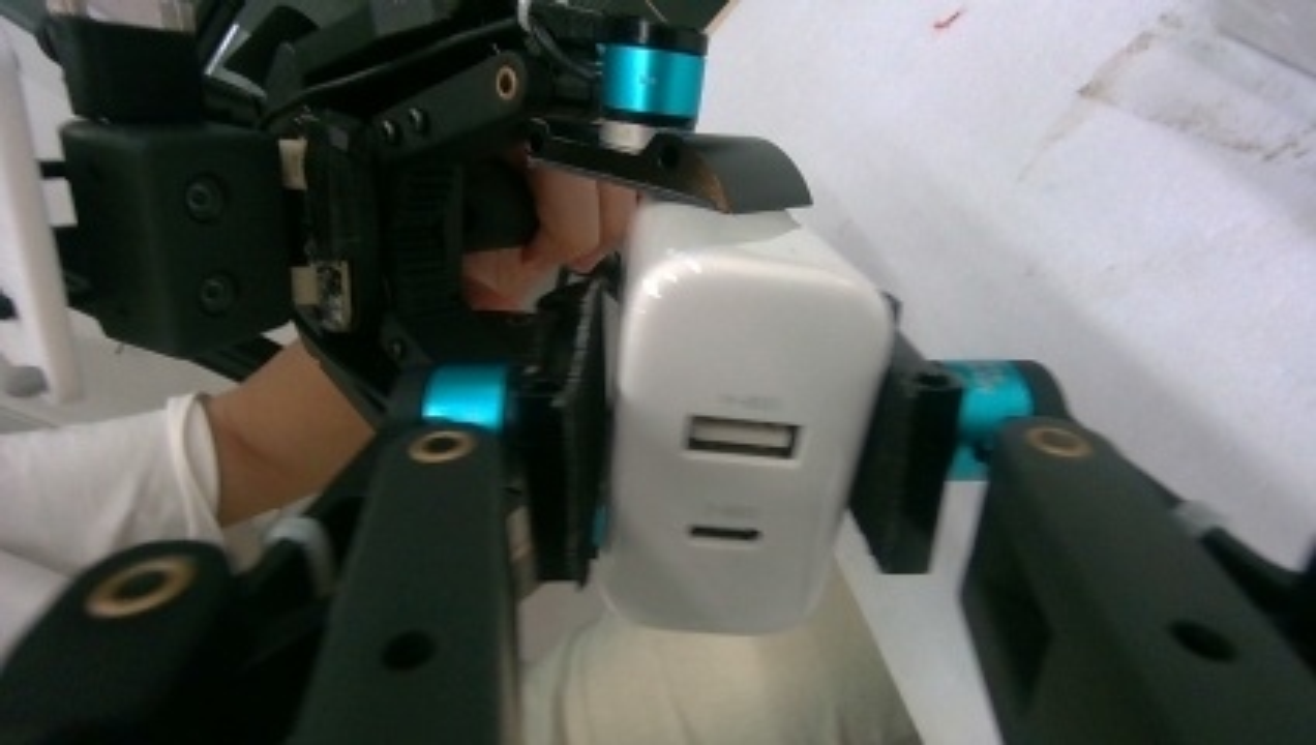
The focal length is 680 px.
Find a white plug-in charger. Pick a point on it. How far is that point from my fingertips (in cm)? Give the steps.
Where the fingertips would meet: at (710, 423), depth ≈ 11.2 cm
White plug-in charger: at (755, 318), depth ≈ 8.3 cm
Forward = object depth - fingertip depth = 8.3 - 11.2 = -2.9 cm
Right of the fingertips ≈ 0.3 cm
Down from the fingertips ≈ -1.5 cm
Total distance = √(forward² + right² + down²) = √((-2.9)² + 0.3² + (-1.5)²) = 3.3 cm
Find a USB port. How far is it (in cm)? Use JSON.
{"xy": [718, 436], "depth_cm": 8.9}
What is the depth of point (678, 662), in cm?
36.6
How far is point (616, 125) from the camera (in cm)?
10.3
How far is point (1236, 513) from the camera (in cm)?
12.8
